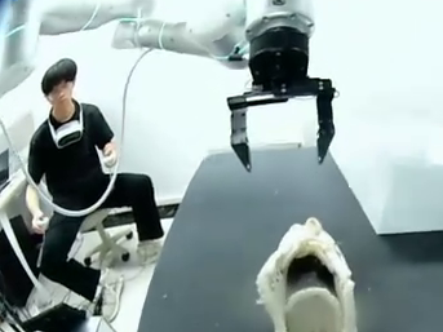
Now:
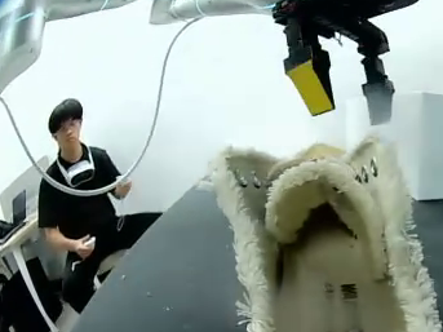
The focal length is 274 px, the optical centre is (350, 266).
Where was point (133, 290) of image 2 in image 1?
[186, 312]
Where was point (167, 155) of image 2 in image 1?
[156, 118]
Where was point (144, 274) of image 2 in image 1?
[189, 298]
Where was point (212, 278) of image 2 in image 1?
[245, 307]
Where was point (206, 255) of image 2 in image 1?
[234, 284]
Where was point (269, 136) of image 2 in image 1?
hidden
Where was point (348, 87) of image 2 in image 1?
[341, 63]
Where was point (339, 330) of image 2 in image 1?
out of view
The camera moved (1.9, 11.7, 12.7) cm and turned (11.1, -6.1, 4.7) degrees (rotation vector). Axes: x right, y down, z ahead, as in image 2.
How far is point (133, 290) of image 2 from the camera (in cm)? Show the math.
Match in image 1: (186, 312)
Lens distortion: too large to triangulate
Depth ≈ 18.8 cm
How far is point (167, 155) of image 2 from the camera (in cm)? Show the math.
Match in image 1: (156, 118)
Lens distortion: too large to triangulate
Depth ≈ 122.9 cm
